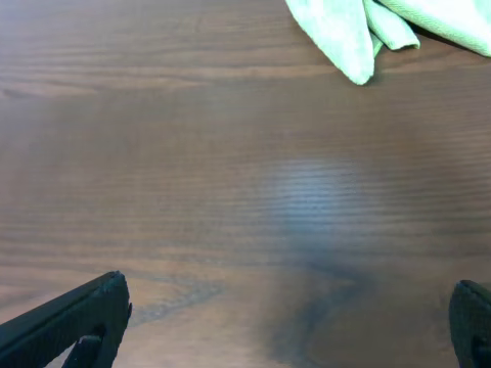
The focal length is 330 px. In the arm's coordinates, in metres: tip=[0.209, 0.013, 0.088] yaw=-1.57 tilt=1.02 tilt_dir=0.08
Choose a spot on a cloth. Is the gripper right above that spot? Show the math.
Cloth: at (350, 26)
Going straight down, the gripper lands at: (309, 350)
Gap right in the picture ≈ 0.042 m
Gap up in the picture ≈ 0.228 m
Picture right, in the arm's axes = (cos(yaw), sin(yaw)) = (cos(-1.57), sin(-1.57)) = (0.001, -1.000)
Picture up, in the arm's axes = (-sin(yaw), cos(yaw)) = (1.000, 0.001)
Move = gap right × picture right + gap up × picture up = 0.042 × (0.001, -1.000) + 0.228 × (1.000, 0.001) = (0.228, -0.042) m
Target = tip + move = (0.209, 0.013) + (0.228, -0.042) = (0.437, -0.029) m
Distance to move = √(0.228² + (-0.042)²) = 0.232 m
Lined up (within 0.02 m)? 0.232 ≥ 0.02, so no
